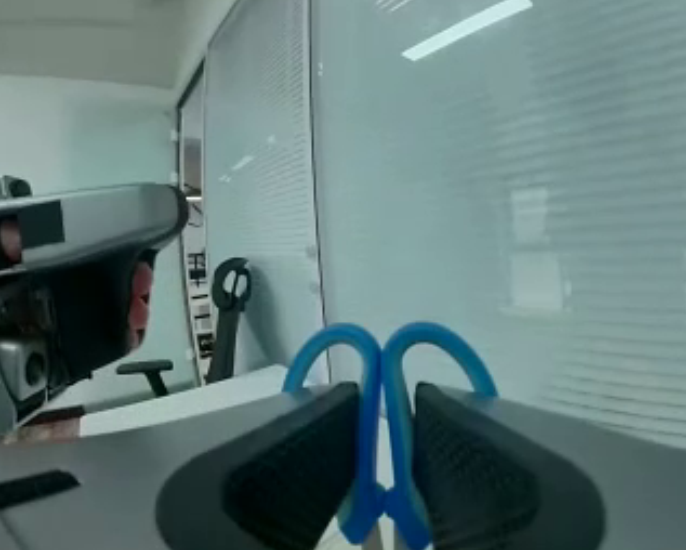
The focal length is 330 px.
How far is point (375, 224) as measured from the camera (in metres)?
0.662

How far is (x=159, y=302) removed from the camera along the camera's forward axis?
7.318 ft

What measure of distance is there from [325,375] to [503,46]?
0.829m

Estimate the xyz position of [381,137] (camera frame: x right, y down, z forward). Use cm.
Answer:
(7.4, -27.3, 61.1)

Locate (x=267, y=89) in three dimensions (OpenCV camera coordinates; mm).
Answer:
(-259, -591, 959)

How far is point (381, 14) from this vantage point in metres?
0.559

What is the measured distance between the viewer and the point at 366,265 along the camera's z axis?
27.52 inches

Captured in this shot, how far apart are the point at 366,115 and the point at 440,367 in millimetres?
524

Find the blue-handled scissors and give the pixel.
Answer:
(377, 436)

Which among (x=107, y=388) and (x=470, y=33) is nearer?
(x=470, y=33)

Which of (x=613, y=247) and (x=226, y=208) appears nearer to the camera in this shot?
(x=613, y=247)

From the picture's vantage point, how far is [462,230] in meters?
0.507

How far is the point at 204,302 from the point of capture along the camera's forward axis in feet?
7.959

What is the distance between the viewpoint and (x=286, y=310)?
3.269ft

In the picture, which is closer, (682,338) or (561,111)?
(682,338)

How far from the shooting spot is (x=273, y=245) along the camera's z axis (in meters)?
1.011

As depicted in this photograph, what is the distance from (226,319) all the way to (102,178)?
67.82 inches

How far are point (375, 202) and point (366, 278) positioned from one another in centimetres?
16.4
